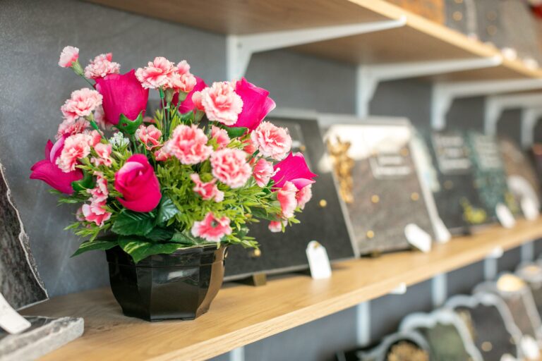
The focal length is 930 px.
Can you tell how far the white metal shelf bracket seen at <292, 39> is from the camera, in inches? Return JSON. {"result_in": 61}
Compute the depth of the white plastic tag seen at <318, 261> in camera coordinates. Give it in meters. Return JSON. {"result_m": 1.48}
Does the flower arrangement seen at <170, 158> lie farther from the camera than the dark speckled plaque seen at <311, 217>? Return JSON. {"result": false}
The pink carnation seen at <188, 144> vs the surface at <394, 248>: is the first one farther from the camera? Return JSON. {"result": false}
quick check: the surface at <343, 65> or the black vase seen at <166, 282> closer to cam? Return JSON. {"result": "black vase seen at <166, 282>"}
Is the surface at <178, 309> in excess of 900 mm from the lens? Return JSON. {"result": true}
